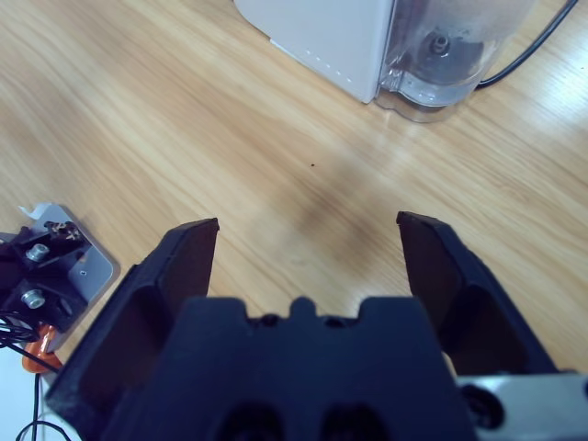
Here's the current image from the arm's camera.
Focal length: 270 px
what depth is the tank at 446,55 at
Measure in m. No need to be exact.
0.17
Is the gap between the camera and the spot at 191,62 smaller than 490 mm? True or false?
True
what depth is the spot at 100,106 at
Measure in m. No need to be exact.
0.30
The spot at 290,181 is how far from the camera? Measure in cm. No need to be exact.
25
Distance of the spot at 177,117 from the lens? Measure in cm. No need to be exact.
28
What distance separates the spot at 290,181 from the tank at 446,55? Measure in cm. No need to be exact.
15
